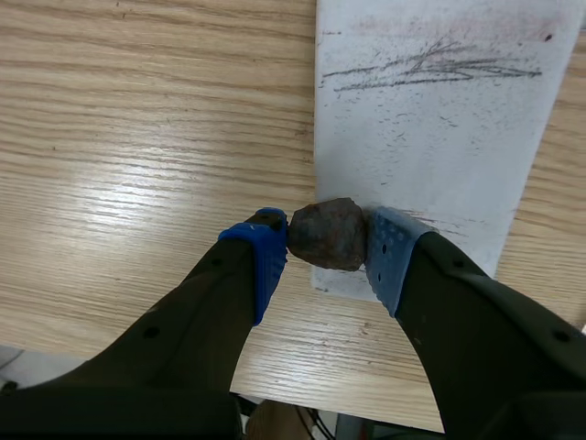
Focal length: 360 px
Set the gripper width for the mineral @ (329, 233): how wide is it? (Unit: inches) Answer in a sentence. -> To fit around the mineral @ (329, 233), the fingers should spread 1.2 inches.
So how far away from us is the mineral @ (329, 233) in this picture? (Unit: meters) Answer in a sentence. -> In camera coordinates, the mineral @ (329, 233) has a depth of 0.128 meters.
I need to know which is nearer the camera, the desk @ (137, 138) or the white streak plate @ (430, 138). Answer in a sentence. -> Of the desk @ (137, 138) and the white streak plate @ (430, 138), nearest the camera position is the white streak plate.
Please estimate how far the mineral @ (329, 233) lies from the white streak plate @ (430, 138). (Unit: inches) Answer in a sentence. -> The mineral @ (329, 233) and the white streak plate @ (430, 138) are 1.8 inches apart.
